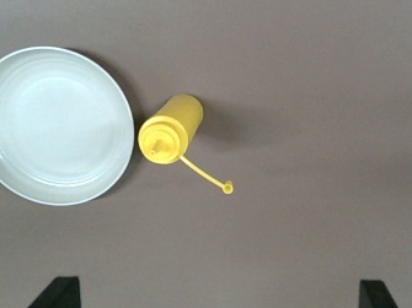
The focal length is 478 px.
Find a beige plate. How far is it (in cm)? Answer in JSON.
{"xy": [52, 125], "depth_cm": 59.0}
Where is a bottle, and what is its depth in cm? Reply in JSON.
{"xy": [171, 130], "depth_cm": 43.4}
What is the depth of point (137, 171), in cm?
60.7
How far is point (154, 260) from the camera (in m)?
0.634
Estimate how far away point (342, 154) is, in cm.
59.7
